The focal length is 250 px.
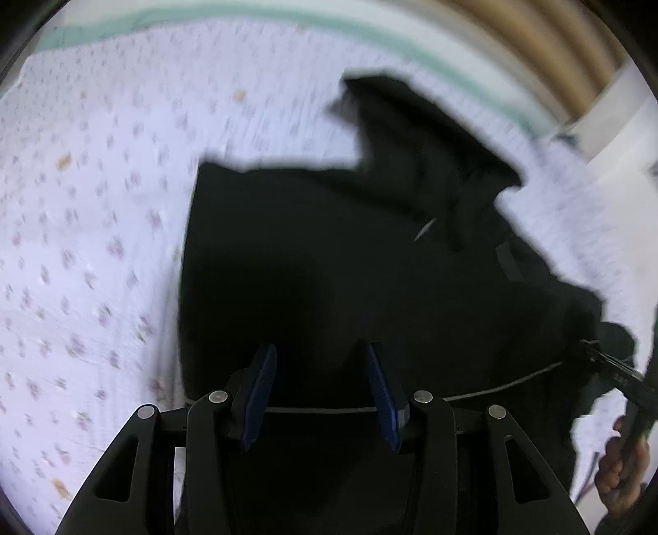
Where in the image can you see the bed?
(90, 214)

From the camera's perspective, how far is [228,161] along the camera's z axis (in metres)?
0.21

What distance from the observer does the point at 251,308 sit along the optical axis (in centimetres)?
15.0

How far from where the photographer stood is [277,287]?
0.16 metres

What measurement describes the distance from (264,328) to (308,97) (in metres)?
0.30

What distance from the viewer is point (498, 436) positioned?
0.05 m

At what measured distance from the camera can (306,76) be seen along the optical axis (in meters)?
0.29

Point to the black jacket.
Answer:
(329, 255)

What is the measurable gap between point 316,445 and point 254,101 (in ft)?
1.14

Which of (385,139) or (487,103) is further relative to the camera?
(487,103)

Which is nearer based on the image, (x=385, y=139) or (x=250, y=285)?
(x=250, y=285)

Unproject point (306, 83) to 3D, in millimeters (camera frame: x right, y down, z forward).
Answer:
(-24, -280, 282)

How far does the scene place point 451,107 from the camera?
1.309ft

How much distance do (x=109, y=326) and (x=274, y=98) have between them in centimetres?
30.4

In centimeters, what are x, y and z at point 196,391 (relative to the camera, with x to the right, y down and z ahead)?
(-7.5, 6.4, 12.6)

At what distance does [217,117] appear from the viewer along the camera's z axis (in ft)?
0.74

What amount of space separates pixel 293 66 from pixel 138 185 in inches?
11.59

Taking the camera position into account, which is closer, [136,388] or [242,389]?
[242,389]

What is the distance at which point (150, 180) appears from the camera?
181 millimetres
